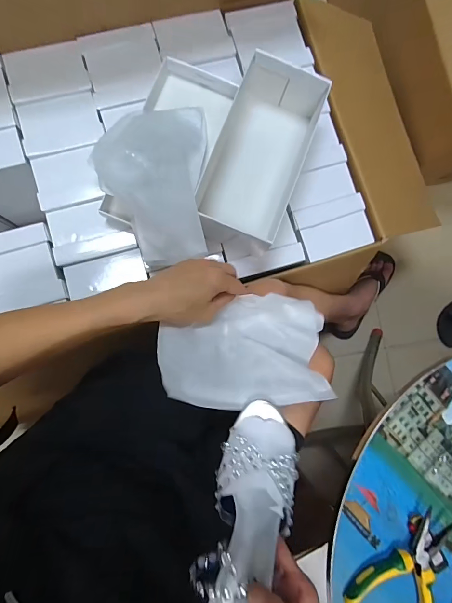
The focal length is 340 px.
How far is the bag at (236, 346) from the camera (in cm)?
41.6
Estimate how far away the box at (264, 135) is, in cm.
57.8
